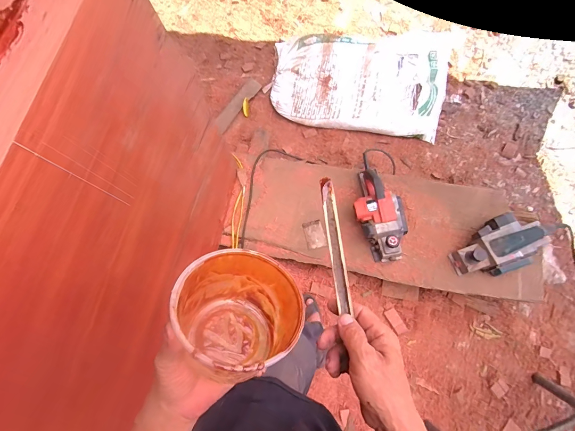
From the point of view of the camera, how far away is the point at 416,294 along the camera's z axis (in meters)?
1.194

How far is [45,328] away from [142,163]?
0.382 m

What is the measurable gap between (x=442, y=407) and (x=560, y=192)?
42.61 inches

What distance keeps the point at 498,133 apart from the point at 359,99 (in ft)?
2.281

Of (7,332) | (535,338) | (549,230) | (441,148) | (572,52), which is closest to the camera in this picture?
(7,332)

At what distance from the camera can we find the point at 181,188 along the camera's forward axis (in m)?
0.912

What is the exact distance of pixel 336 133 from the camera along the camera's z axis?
1.509m

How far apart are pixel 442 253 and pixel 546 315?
1.661 feet

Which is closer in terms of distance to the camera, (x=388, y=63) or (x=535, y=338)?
(x=535, y=338)

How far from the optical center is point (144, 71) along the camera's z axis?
2.207 ft

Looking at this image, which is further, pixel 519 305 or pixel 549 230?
pixel 519 305

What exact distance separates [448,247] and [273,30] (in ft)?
4.902

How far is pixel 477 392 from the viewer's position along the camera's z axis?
1114 millimetres

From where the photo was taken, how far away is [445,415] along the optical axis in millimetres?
1091

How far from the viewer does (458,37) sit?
1.674m

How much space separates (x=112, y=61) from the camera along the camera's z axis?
577 millimetres

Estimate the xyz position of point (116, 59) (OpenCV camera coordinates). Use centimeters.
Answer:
(-33.0, -30.1, 58.6)

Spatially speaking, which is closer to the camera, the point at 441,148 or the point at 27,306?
the point at 27,306

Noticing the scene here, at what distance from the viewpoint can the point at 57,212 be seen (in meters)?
0.519

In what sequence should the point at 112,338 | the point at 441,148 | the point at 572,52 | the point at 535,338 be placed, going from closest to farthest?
the point at 112,338 < the point at 535,338 < the point at 441,148 < the point at 572,52

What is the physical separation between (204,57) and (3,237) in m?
1.571

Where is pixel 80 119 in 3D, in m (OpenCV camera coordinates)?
(-0.361, -0.167, 0.528)

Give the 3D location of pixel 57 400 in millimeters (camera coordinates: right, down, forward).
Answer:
(-443, 357, 586)
